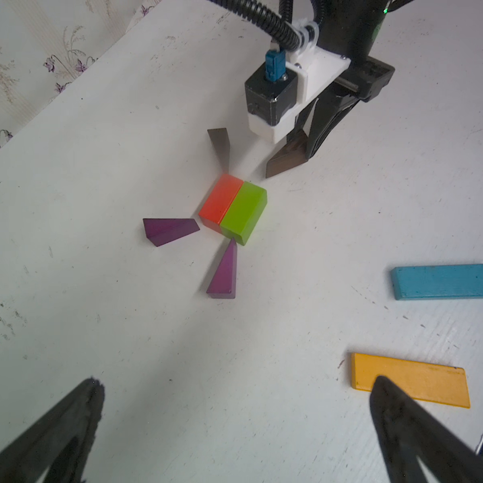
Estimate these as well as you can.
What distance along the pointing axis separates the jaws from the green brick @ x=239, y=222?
The green brick @ x=239, y=222 is 8.4 inches ahead.
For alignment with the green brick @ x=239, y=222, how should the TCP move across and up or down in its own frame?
Shift 0.1 inches to the right and 1.3 inches down.
